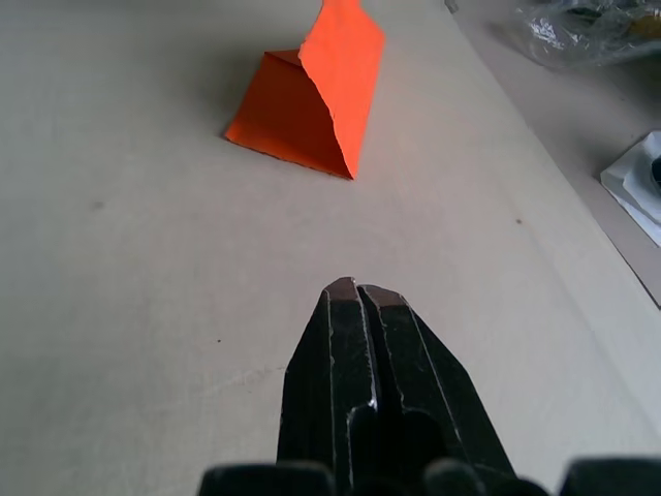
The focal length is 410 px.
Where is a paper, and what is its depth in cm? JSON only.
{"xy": [320, 71], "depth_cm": 19.3}
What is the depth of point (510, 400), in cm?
18.8
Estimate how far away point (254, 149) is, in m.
0.216
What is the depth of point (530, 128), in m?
0.304
